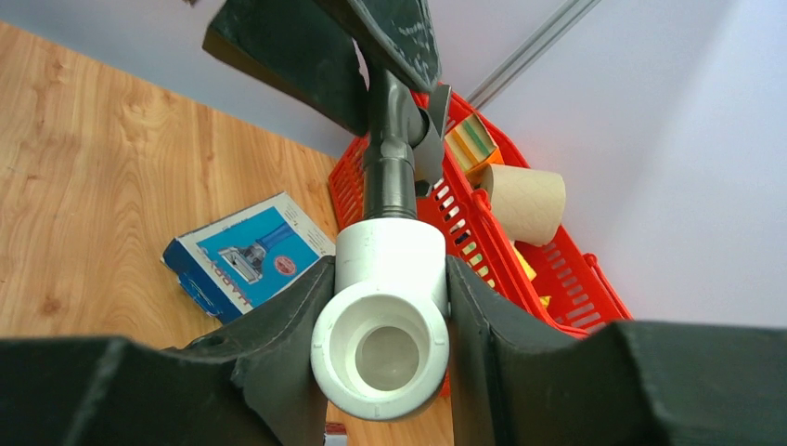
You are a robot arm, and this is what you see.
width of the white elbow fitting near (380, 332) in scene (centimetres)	3.3
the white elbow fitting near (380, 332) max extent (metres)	0.056
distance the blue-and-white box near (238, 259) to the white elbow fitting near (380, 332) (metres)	0.347
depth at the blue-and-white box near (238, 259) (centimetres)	42.1
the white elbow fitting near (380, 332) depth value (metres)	0.112
